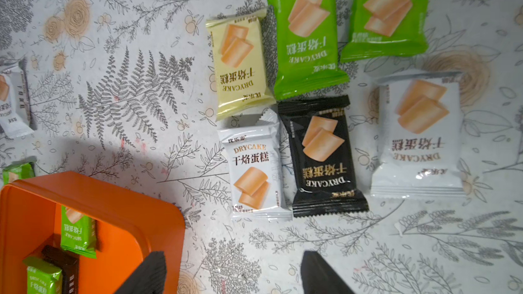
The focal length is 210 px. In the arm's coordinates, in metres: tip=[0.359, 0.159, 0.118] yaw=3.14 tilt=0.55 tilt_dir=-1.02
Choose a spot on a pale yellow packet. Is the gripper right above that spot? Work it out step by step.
Pale yellow packet: at (239, 62)
Going straight down, the gripper lands at: (266, 206)
Gap right in the image ≈ -0.023 m
Gap up in the image ≈ 0.112 m
Image right, in the arm's axes = (cos(yaw), sin(yaw)) = (cos(3.14), sin(3.14)) = (-1.000, 0.002)
Image up, in the arm's axes = (-sin(yaw), cos(yaw)) = (-0.002, -1.000)
Move = gap right × image right + gap up × image up = -0.023 × (-1.000, 0.002) + 0.112 × (-0.002, -1.000) = (0.023, -0.112) m
Goal = tip + move = (0.359, 0.159) + (0.023, -0.112) = (0.382, 0.047) m
Length of the move = √(0.023² + (-0.112)²) = 0.114 m
Lined up (within 0.02 m)? 0.114 ≥ 0.02, so no
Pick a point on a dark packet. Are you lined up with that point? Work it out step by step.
Dark packet: at (67, 277)
Going straight down, the gripper lands at: (266, 206)
Gap right in the image ≈ -0.231 m
Gap up in the image ≈ -0.098 m
Image right, in the arm's axes = (cos(yaw), sin(yaw)) = (cos(3.14), sin(3.14)) = (-1.000, 0.002)
Image up, in the arm's axes = (-sin(yaw), cos(yaw)) = (-0.002, -1.000)
Move = gap right × image right + gap up × image up = -0.231 × (-1.000, 0.002) + (-0.098) × (-0.002, -1.000) = (0.231, 0.098) m
Goal = tip + move = (0.359, 0.159) + (0.231, 0.098) = (0.590, 0.257) m
Length of the move = √(0.231² + 0.098²) = 0.251 m
Lined up (within 0.02 m)? 0.251 ≥ 0.02, so no
